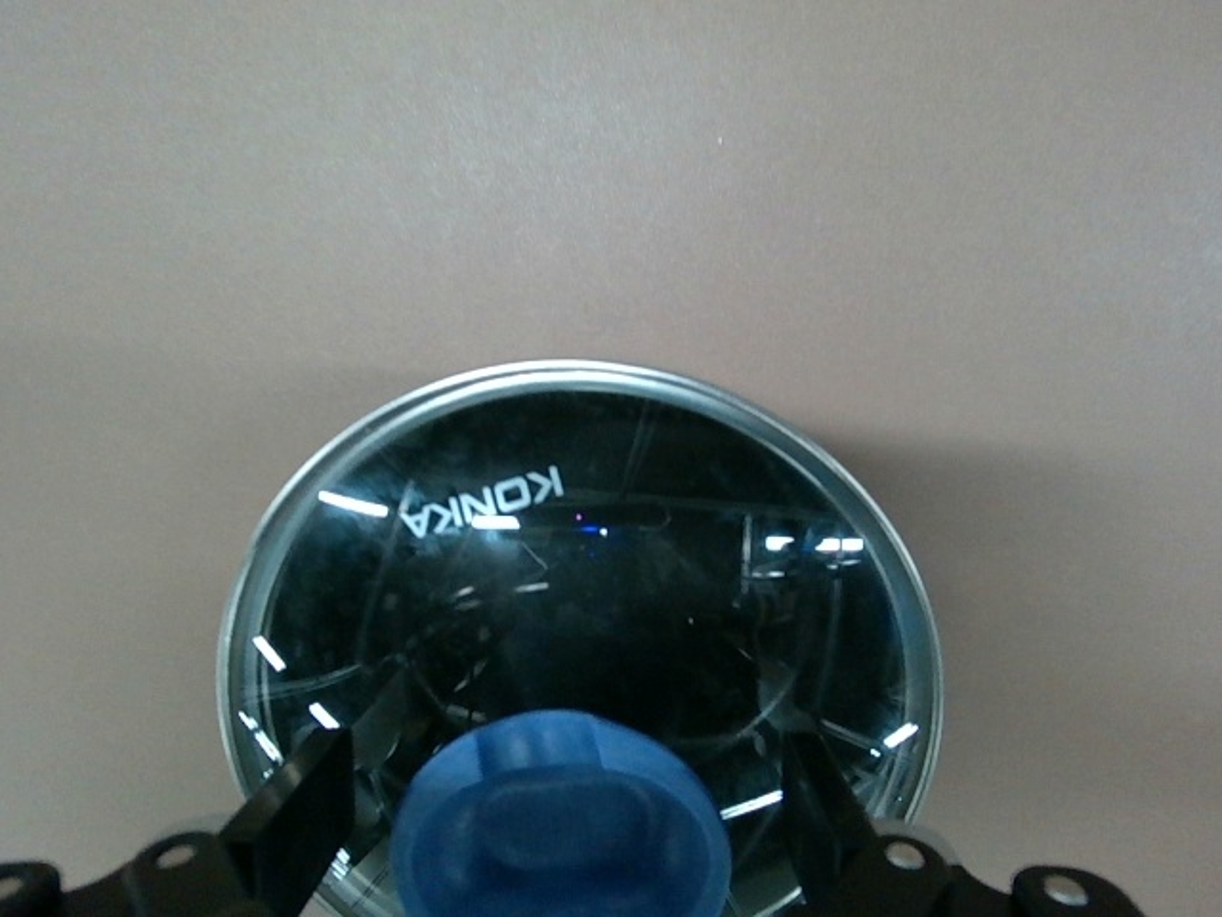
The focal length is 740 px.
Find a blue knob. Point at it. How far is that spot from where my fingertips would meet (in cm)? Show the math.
Where the fingertips would meet: at (570, 746), depth ≈ 16.4 cm
Blue knob: at (562, 818), depth ≈ 13.7 cm
Ahead = object depth − fingertip depth = 13.7 − 16.4 = -2.7 cm
Right of the fingertips ≈ 0.0 cm
Down from the fingertips ≈ 0.3 cm
Distance = √(ahead² + right² + down²) = √((-2.7)² + 0.0² + 0.3²) = 2.7 cm
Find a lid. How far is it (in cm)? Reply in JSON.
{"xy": [583, 631], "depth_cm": 17.9}
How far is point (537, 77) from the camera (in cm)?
23.1
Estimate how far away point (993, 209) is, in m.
0.23
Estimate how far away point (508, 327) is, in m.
0.25
